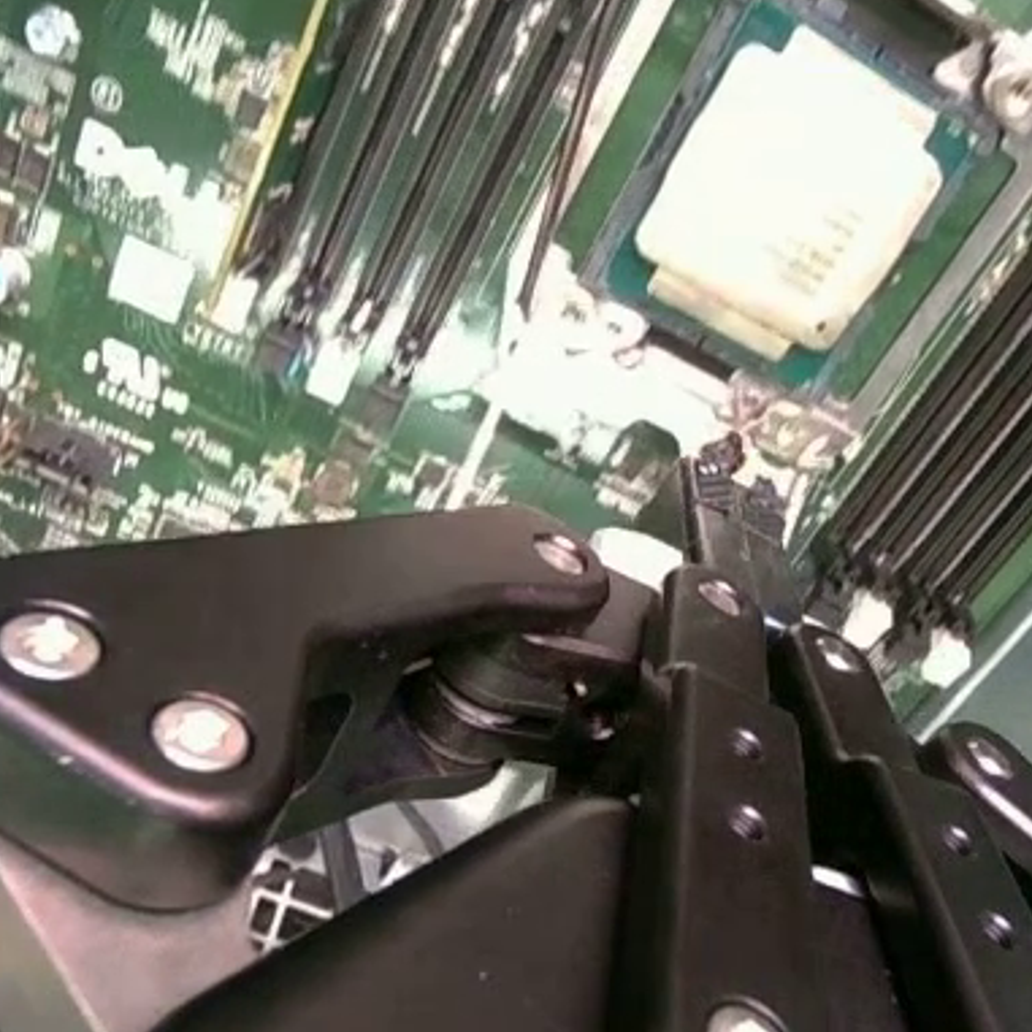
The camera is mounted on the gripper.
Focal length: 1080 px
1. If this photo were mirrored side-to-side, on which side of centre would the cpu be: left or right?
Left.
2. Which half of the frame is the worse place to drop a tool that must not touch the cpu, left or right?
Right.
